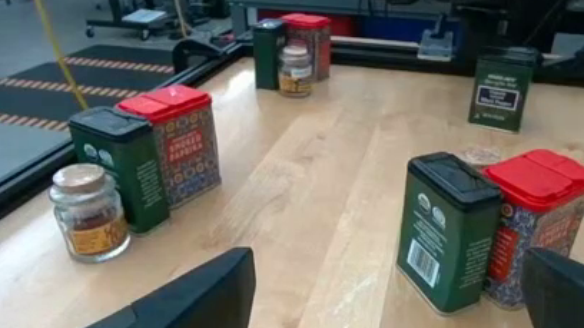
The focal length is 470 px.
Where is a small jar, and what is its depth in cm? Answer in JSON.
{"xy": [83, 191], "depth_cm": 29.4}
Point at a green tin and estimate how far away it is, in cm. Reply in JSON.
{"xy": [451, 204], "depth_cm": 25.1}
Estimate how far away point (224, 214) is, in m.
0.369
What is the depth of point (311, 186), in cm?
41.0
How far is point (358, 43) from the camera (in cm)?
77.3
